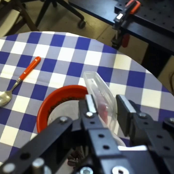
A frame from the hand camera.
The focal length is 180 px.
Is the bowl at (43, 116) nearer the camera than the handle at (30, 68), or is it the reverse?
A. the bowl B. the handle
A.
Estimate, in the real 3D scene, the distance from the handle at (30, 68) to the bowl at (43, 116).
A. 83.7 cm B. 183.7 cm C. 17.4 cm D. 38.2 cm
C.
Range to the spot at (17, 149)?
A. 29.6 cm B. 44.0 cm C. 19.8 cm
B.
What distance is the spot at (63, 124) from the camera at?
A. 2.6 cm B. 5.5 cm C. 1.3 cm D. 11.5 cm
D.
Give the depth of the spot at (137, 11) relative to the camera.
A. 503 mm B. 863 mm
A.
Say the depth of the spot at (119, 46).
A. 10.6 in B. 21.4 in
B.
